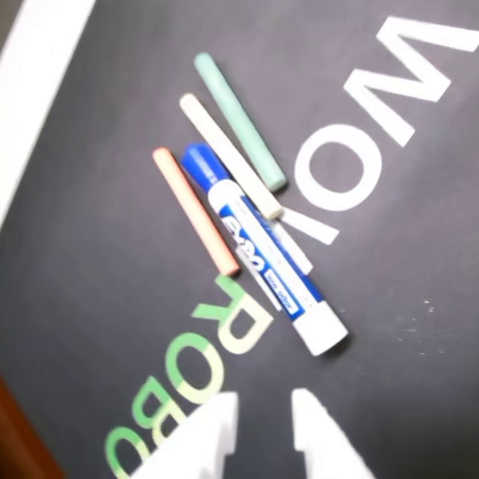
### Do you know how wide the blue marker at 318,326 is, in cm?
1.6 centimetres

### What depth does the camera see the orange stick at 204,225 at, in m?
Looks like 0.181 metres.

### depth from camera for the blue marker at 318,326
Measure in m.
That's 0.146 metres.

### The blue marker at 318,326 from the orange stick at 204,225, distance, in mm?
Around 79 millimetres, point to point.

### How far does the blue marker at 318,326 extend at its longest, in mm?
close to 115 millimetres

